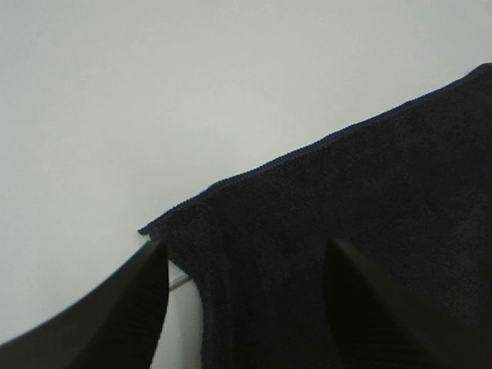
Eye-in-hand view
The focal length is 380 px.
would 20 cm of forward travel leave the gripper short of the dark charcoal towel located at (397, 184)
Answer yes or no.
No.
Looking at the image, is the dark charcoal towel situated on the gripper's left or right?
right
